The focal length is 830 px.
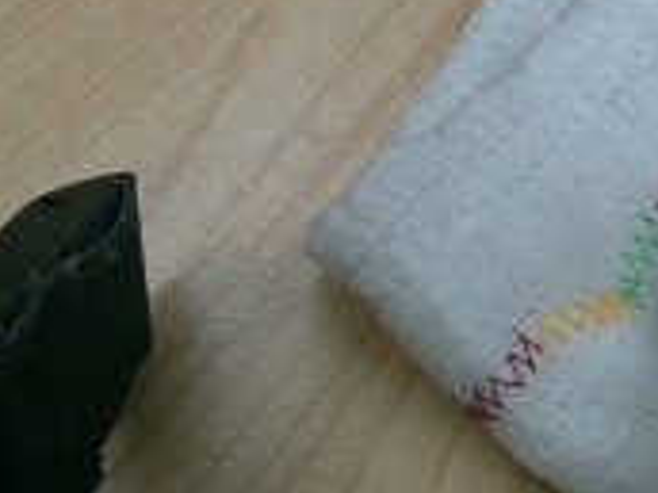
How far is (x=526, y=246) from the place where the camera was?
0.087m

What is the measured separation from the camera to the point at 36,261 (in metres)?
0.074

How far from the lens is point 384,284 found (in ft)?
0.281

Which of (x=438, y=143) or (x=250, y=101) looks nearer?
(x=438, y=143)

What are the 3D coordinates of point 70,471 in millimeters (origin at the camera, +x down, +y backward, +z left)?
(20, -74, 23)

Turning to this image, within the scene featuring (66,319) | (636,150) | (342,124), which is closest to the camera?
(66,319)

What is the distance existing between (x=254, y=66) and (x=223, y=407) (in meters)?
0.049

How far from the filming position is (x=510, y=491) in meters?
0.095

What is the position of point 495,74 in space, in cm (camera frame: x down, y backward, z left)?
(-2.1, -10.2, -2.1)

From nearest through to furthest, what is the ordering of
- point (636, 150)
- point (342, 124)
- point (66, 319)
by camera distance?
1. point (66, 319)
2. point (636, 150)
3. point (342, 124)

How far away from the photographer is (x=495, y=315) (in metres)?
0.084

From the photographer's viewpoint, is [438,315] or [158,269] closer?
[438,315]

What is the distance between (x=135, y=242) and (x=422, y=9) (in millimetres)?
60

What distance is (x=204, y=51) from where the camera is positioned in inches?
4.75

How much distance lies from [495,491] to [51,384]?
0.170 feet

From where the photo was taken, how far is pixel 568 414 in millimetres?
82

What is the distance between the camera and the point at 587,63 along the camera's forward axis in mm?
98

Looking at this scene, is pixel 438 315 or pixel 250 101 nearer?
pixel 438 315

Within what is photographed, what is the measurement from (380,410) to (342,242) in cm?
2.4

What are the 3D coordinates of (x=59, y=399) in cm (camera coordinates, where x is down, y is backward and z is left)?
(1.3, -7.2, 2.3)

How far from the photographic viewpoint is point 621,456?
0.266ft

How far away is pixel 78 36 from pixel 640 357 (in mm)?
89
